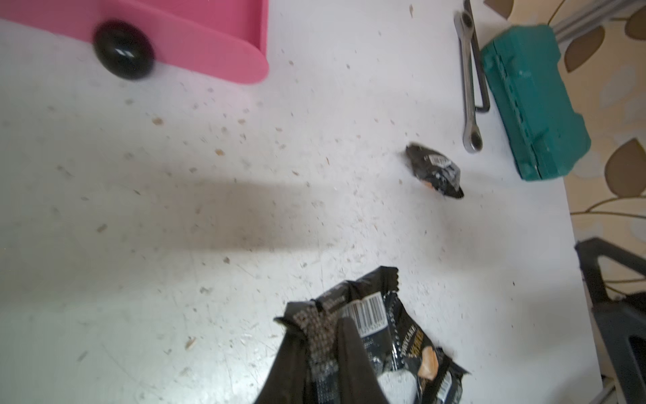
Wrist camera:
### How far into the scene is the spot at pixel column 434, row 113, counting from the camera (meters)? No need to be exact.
Looks like 0.32m.

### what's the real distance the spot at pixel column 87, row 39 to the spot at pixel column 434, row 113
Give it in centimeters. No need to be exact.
roughly 36cm

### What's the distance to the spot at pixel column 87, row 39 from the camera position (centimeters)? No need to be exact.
It's about 15cm away.

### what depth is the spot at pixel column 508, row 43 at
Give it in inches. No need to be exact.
Estimated at 14in.

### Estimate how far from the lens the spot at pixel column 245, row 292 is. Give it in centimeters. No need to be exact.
Somewhere near 18cm.

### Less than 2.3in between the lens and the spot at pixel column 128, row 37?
no

